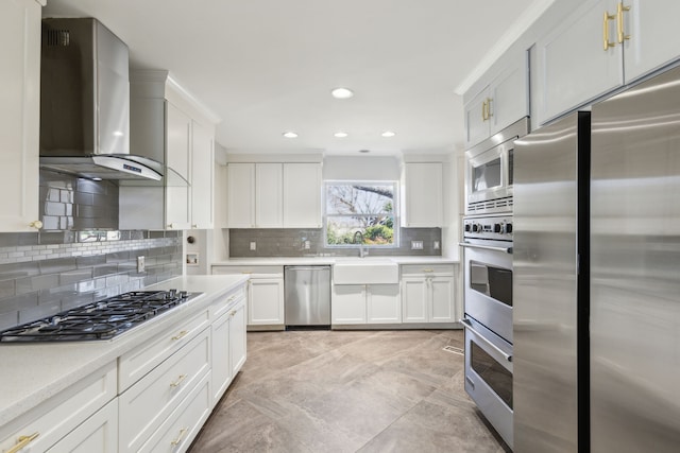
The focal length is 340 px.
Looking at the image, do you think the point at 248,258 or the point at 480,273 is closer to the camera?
the point at 480,273

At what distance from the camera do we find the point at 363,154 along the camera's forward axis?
15.7ft

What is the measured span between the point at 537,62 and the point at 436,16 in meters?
0.53

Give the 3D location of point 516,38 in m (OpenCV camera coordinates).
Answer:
(0.92, -0.98, 1.74)

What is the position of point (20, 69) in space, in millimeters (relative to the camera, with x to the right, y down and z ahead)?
(-1177, -580, 1237)

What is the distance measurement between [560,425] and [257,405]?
1988 millimetres

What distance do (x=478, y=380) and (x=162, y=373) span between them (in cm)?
188

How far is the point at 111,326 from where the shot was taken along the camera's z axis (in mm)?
1423

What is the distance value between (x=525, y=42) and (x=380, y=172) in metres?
3.26

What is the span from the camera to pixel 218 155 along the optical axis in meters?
4.18

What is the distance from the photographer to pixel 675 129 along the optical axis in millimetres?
804

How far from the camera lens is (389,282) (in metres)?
4.21

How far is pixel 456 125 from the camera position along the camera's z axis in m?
3.41

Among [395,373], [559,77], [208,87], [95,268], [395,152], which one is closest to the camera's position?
[559,77]

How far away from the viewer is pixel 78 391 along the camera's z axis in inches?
42.8

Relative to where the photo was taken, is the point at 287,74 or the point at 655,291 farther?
the point at 287,74

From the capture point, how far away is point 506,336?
180 cm

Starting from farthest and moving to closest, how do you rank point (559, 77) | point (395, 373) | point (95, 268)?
point (395, 373), point (95, 268), point (559, 77)

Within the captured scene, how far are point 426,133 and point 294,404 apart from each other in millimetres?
2928

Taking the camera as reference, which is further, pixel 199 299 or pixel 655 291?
pixel 199 299

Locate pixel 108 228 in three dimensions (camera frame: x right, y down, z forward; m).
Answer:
(-1.45, 0.01, 2.10)

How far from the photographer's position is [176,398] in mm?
1741

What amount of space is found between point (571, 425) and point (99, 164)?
222 cm
